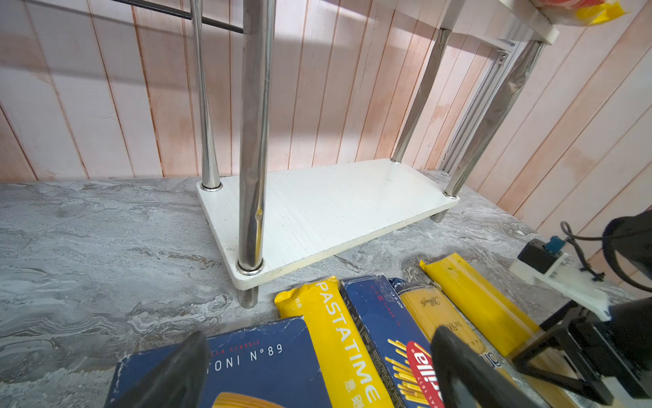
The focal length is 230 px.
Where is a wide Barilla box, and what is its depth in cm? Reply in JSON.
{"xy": [397, 343], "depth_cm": 24.8}
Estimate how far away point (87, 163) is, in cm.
41.9
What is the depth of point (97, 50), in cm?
35.1
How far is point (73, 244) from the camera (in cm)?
30.0
